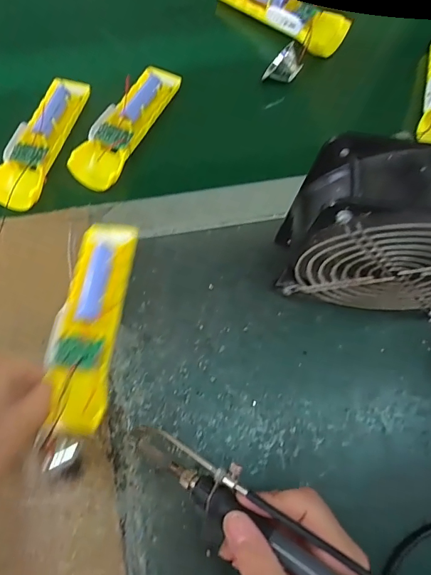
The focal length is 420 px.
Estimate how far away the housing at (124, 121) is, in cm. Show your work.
Edges: (161, 69), (82, 185)
Real span: about 14.5 cm
Apparent span = sqrt((161 - 82)^2 + (185 - 69)^2) = 140 px
Depth = focal length * real span / apparent span = 420 * 14.5 / 140 = 43.5 cm
